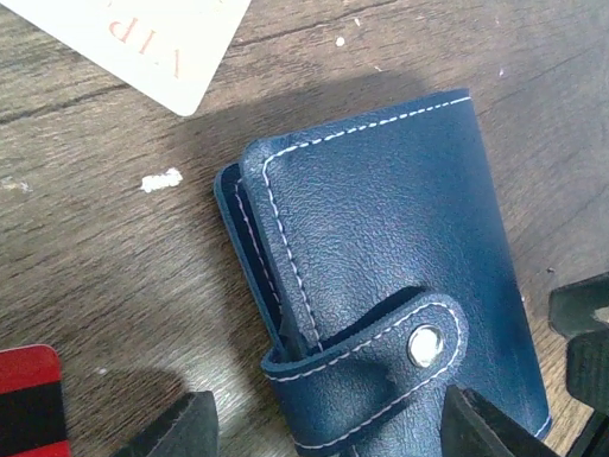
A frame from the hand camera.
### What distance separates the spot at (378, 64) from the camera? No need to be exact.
roughly 5 inches

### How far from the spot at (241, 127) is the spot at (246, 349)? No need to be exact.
roughly 2 inches

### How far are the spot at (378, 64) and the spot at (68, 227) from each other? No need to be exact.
roughly 4 inches

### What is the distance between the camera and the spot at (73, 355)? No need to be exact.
roughly 3 inches

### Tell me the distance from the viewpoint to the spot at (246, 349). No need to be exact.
roughly 4 inches

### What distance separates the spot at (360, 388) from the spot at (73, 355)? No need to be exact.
roughly 2 inches

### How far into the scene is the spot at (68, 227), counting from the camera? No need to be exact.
roughly 3 inches

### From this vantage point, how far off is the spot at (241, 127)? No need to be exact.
roughly 4 inches

